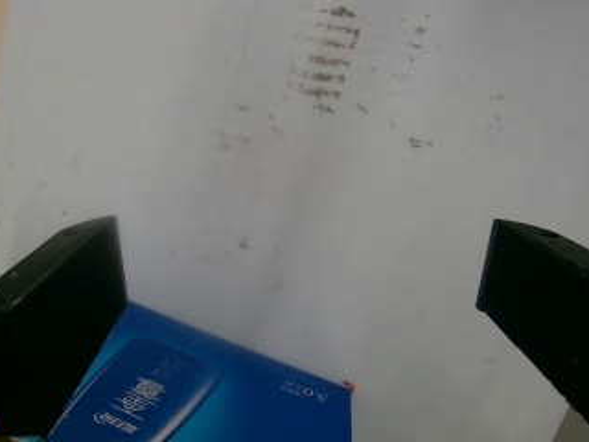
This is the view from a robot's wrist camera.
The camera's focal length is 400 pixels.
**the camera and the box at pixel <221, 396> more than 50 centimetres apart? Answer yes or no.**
no

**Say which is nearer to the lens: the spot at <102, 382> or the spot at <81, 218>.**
the spot at <102, 382>

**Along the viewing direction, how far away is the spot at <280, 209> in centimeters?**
29.9 centimetres

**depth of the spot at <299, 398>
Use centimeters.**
27.2 centimetres

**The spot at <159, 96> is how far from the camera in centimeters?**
29.9 centimetres

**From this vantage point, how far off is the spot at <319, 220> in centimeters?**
29.7 centimetres

